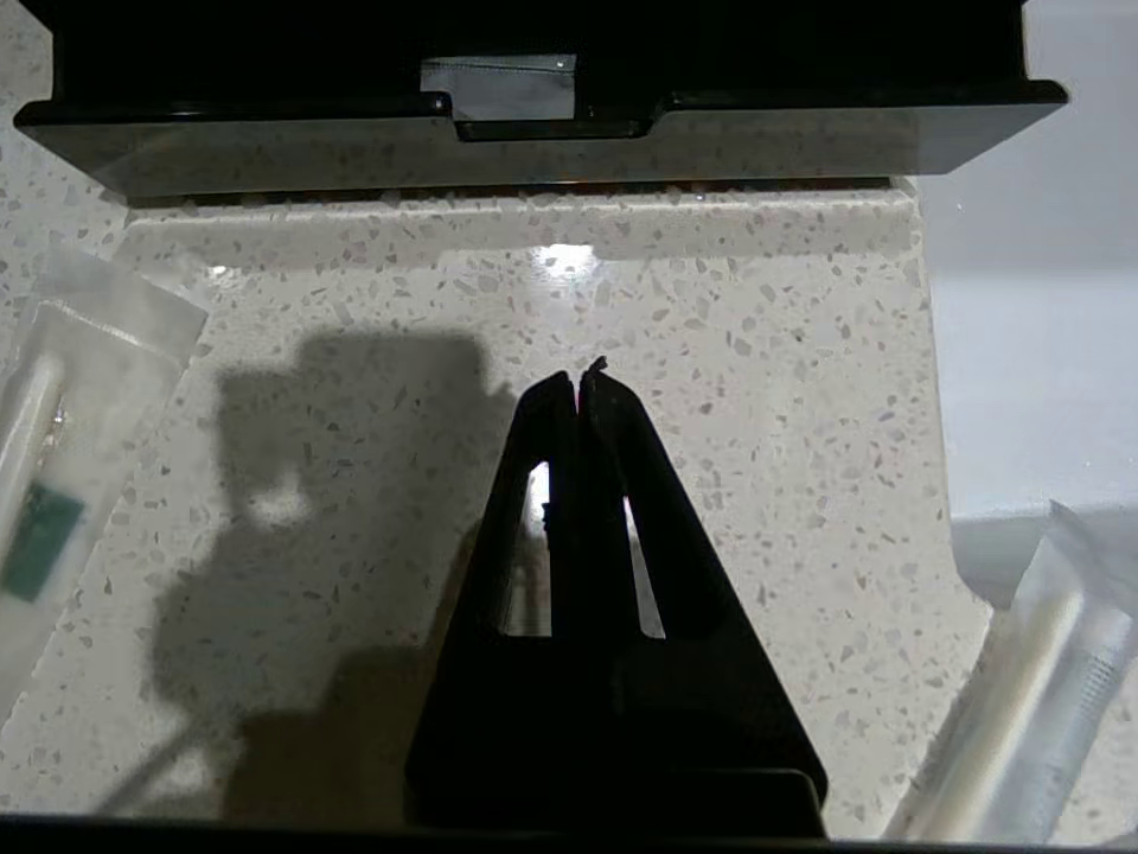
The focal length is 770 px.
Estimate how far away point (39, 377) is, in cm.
19.2
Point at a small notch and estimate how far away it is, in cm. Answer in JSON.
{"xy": [499, 88], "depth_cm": 19.3}
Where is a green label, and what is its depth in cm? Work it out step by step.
Location: (42, 545)
Opposite edges: (15, 596), (59, 492)
Apparent size = √((59 − 15)² + (596 − 492)²) = 113 px
True size ≈ 3.0 cm
Depth = focal length × true size / apparent size = 770 × 3.0 / 113 = 20.4 cm
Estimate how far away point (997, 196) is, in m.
0.35
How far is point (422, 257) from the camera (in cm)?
20.6
